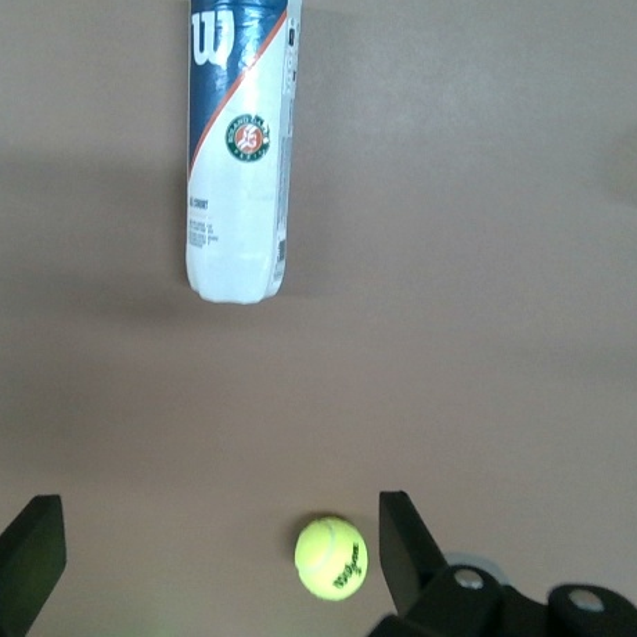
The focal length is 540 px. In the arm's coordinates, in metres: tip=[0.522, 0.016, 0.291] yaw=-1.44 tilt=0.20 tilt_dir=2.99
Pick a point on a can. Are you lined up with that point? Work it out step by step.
Can: at (244, 27)
Where the gripper would land: (256, 291)
Offset right in the image ≈ -0.005 m
Offset up in the image ≈ 0.172 m
Image right, in the arm's axes = (cos(yaw), sin(yaw)) = (cos(-1.44), sin(-1.44)) = (0.130, -0.991)
Image up, in the arm's axes = (-sin(yaw), cos(yaw)) = (0.991, 0.130)
Move = offset right × image right + offset up × image up = -0.005 × (0.130, -0.991) + 0.172 × (0.991, 0.130) = (0.170, 0.027) m
Target = tip + move = (0.522, 0.016) + (0.170, 0.027) = (0.692, 0.043) m
Length of the move = √(0.170² + 0.027²) = 0.172 m
Lined up (within 0.02 m)? 0.172 ≥ 0.02, so no
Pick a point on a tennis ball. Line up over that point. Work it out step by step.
Tennis ball: at (330, 550)
Where the gripper would land: (256, 291)
Offset right in the image ≈ 0.061 m
Offset up in the image ≈ -0.247 m
Image right, in the arm's axes = (cos(yaw), sin(yaw)) = (cos(-1.44), sin(-1.44)) = (0.130, -0.991)
Image up, in the arm's axes = (-sin(yaw), cos(yaw)) = (0.991, 0.130)
Move = offset right × image right + offset up × image up = 0.061 × (0.130, -0.991) + (-0.247) × (0.991, 0.130) = (-0.237, -0.093) m
Target = tip + move = (0.522, 0.016) + (-0.237, -0.093) = (0.285, -0.077) m
Length of the move = √((-0.237)² + (-0.093)²) = 0.255 m
Lined up already (within 0.02 m)? 0.255 ≥ 0.02, so no
